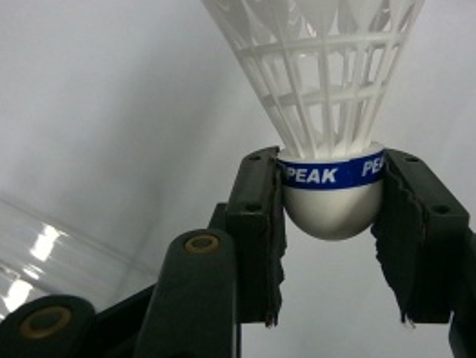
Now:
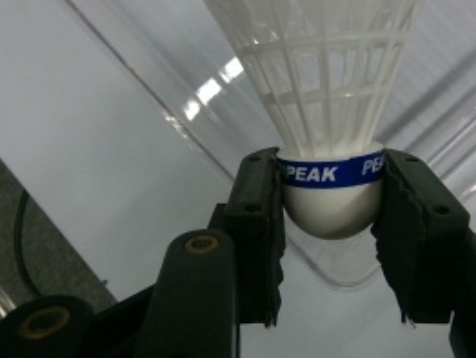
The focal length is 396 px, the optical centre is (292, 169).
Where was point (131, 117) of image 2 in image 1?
out of view
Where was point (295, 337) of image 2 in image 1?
out of view
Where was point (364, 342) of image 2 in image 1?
out of view
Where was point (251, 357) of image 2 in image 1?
out of view
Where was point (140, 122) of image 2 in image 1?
out of view
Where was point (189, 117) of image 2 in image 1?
out of view
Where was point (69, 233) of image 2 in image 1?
out of view
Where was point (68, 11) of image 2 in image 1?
out of view
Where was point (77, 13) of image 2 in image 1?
out of view
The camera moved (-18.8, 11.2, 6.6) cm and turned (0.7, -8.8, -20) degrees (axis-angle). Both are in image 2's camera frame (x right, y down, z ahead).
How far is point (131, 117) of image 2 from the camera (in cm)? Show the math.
Match in image 1: out of view, so can't triangulate
Estimated depth ≈ 20.4 cm
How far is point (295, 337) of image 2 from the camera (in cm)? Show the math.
Match in image 1: out of view, so can't triangulate
Estimated depth ≈ 19.6 cm
